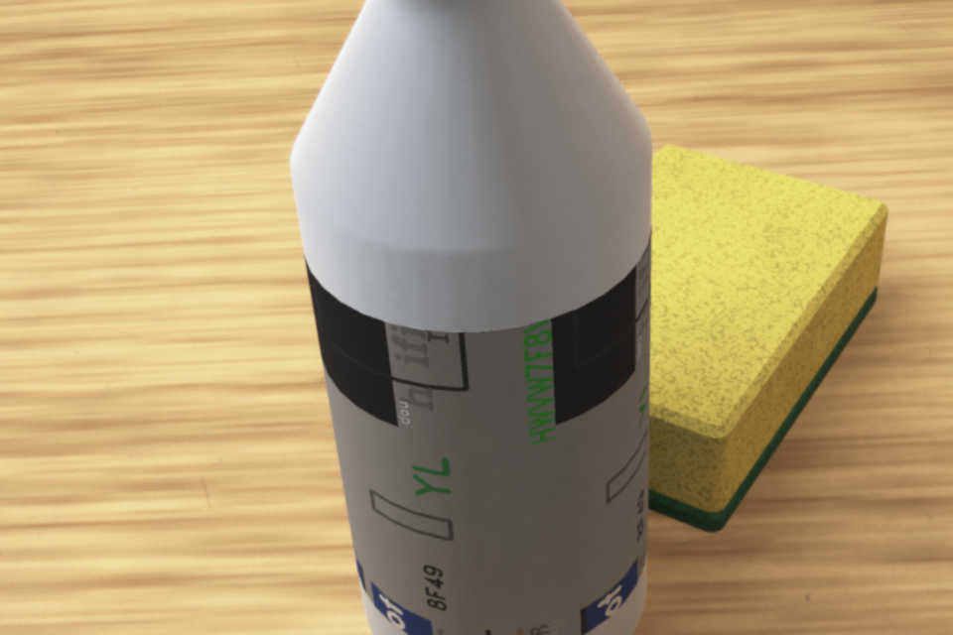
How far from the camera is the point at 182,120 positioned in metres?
0.520

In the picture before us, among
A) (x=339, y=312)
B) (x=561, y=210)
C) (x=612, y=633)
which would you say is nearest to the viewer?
(x=561, y=210)

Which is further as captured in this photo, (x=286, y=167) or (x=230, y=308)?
(x=286, y=167)

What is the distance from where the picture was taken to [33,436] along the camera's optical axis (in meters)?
0.393

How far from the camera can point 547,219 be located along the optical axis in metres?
0.243

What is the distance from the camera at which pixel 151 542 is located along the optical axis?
359 mm

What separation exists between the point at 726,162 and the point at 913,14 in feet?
0.578

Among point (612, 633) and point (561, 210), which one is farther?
point (612, 633)

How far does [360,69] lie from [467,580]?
0.351 ft

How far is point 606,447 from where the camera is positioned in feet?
0.923

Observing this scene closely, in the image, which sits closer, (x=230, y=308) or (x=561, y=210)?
(x=561, y=210)

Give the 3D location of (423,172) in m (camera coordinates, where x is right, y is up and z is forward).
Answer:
(-0.009, 0.024, 0.241)

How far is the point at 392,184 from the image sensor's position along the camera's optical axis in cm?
24.3

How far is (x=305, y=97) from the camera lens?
1.728 feet

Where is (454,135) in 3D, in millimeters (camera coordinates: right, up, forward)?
(-4, 30, 239)

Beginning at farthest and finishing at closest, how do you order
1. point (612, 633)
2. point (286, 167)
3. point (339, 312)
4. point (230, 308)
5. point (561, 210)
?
point (286, 167), point (230, 308), point (612, 633), point (339, 312), point (561, 210)

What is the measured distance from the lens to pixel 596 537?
0.965 ft

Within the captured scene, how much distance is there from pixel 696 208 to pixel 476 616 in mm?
146

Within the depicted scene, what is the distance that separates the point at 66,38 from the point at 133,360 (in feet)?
0.695

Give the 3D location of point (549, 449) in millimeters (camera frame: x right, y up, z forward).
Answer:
(14, -25, 272)

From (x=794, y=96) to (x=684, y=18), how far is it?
70 millimetres

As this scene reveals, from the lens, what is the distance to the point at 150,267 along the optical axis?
450 mm

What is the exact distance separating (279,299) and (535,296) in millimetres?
196
